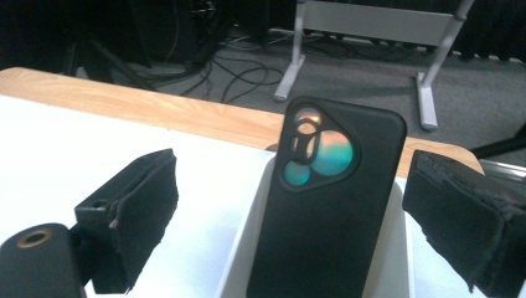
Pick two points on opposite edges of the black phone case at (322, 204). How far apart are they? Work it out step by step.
Real size ≈ 7.5 cm
Edge pixels: (269, 193), (382, 217)
Size in pixels = √((382 − 269)² + (217 − 193)²) = 116 px
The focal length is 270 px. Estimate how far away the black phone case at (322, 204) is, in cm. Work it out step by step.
Distance = focal length × real size / size in pixels = 270 × 7.5 / 116 = 17.5 cm
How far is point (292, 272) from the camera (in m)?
0.189
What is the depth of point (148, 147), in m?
0.335
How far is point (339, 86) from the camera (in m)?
1.571
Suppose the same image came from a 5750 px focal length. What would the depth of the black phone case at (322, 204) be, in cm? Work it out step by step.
Distance = focal length × real size / size in pixels = 5750 × 7.5 / 116 = 371.8 cm
